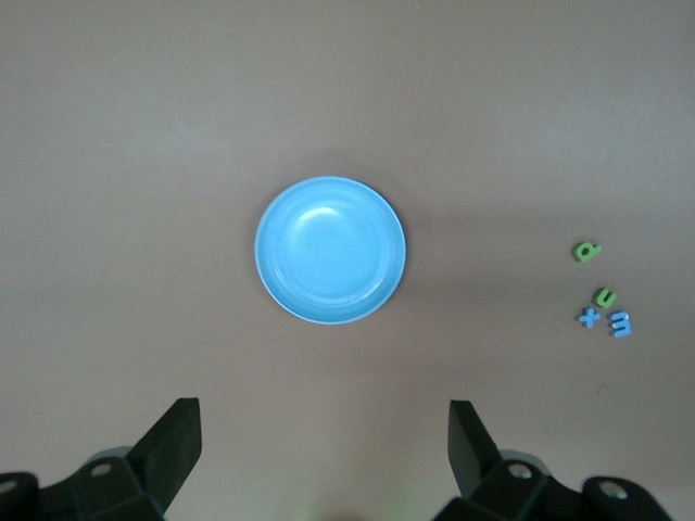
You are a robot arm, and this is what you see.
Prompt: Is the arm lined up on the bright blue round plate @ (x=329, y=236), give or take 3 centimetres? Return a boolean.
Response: false

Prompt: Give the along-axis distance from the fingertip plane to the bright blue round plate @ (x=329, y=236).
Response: I'd say 0.420 metres.

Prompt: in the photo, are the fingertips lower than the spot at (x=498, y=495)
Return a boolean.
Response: False.

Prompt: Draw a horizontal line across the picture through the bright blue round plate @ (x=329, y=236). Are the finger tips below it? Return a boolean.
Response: True.

